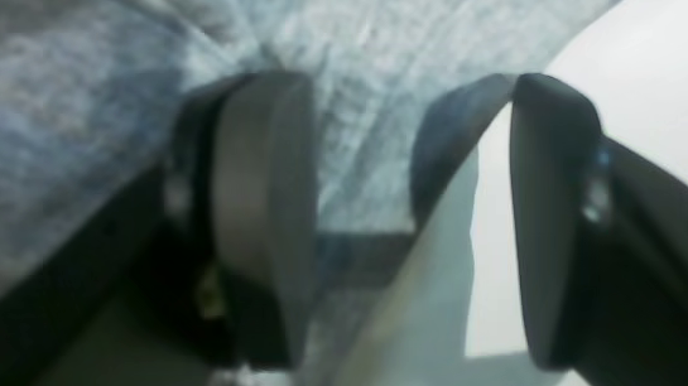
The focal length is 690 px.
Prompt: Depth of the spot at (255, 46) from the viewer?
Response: roughly 0.114 metres

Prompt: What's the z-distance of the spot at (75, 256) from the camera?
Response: roughly 0.080 metres

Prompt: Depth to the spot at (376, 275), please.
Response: roughly 0.133 metres

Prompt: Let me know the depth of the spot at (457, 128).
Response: roughly 0.124 metres

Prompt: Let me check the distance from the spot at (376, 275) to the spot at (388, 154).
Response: roughly 0.025 metres

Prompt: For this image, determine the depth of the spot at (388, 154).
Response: roughly 0.123 metres

